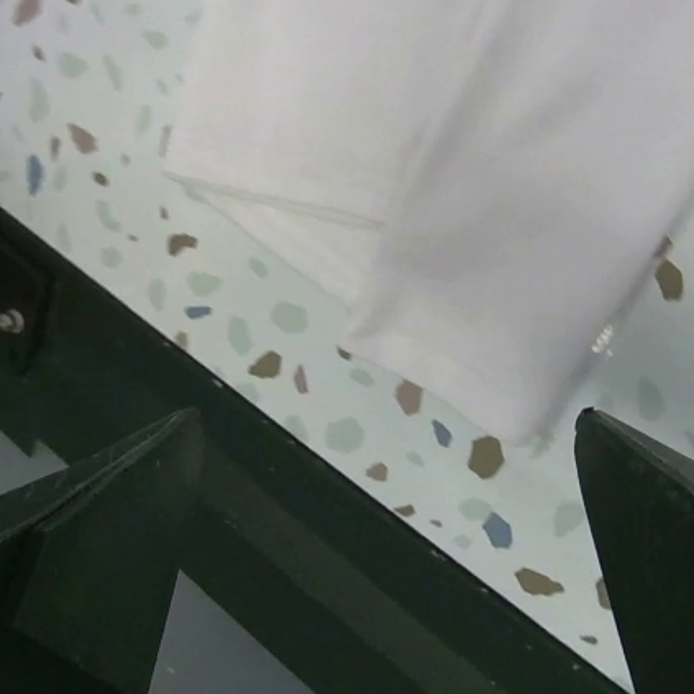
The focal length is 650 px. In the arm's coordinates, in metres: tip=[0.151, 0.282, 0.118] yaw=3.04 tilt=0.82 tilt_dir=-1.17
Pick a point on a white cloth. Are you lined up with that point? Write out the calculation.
White cloth: at (520, 109)
Where the gripper would land if lowered vertically: (522, 350)
Gap right in the picture ≈ -0.003 m
Gap up in the picture ≈ 0.087 m
Picture right, in the arm's axes = (cos(yaw), sin(yaw)) = (cos(3.04), sin(3.04)) = (-0.995, 0.101)
Picture up, in the arm's axes = (-sin(yaw), cos(yaw)) = (-0.101, -0.995)
Move = gap right × picture right + gap up × picture up = -0.003 × (-0.995, 0.101) + 0.087 × (-0.101, -0.995) = (-0.006, -0.087) m
Target = tip + move = (0.151, 0.282) + (-0.006, -0.087) = (0.145, 0.195) m
Length of the move = √((-0.006)² + (-0.087)²) = 0.087 m
Lined up (within 0.02 m)? 0.087 ≥ 0.02, so no
